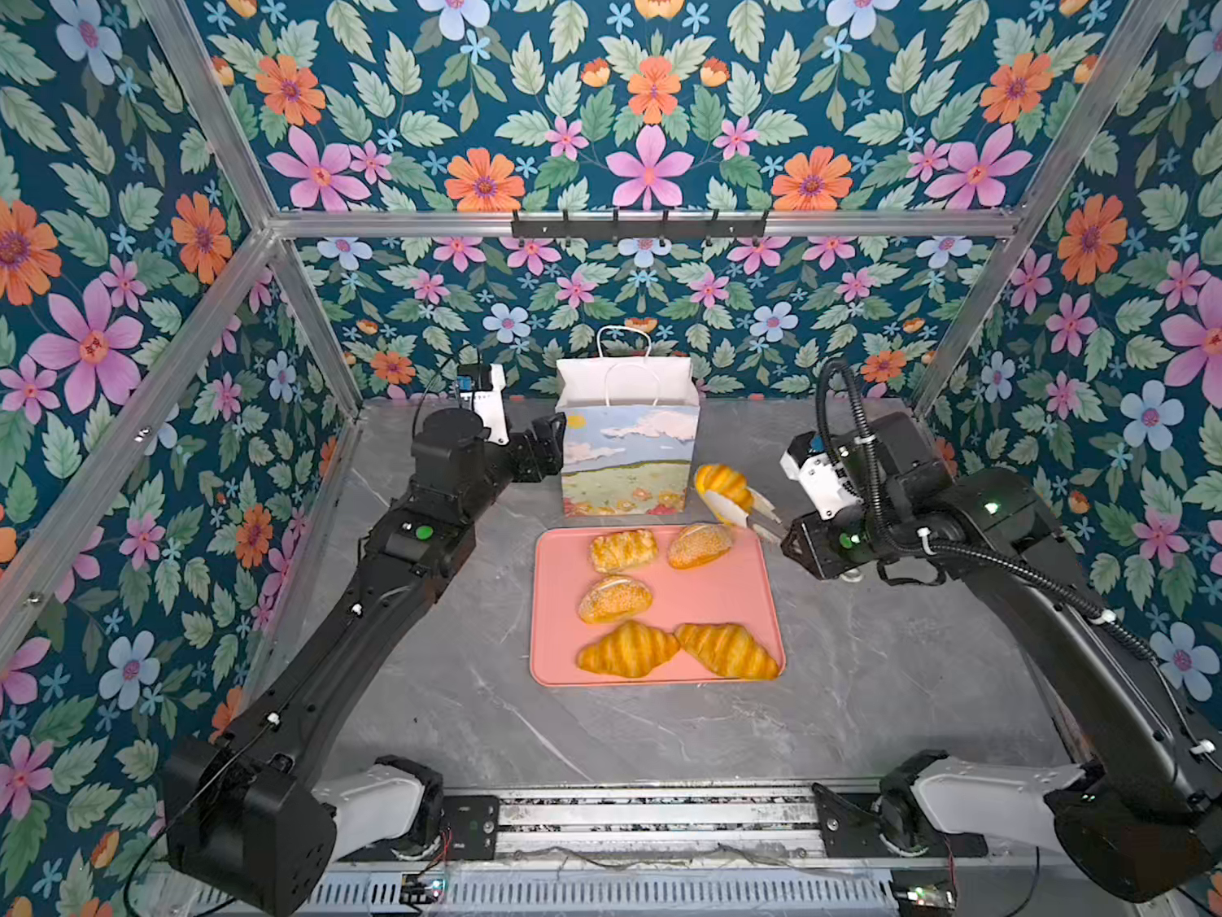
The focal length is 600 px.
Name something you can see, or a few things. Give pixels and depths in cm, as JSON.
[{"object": "black hook rail", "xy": [616, 226], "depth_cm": 92.3}, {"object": "braided bread loaf", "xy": [612, 552], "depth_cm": 96.3}]
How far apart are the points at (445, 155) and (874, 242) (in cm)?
69.8
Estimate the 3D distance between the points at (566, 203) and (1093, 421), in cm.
83.6
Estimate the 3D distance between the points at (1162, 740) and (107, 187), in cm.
109.0
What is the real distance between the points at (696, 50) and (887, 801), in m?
0.938
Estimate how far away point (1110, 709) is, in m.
0.405
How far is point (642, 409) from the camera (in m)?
0.864
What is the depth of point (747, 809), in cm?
77.6
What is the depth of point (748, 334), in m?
1.140
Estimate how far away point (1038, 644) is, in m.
0.438
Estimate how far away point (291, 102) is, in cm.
82.6
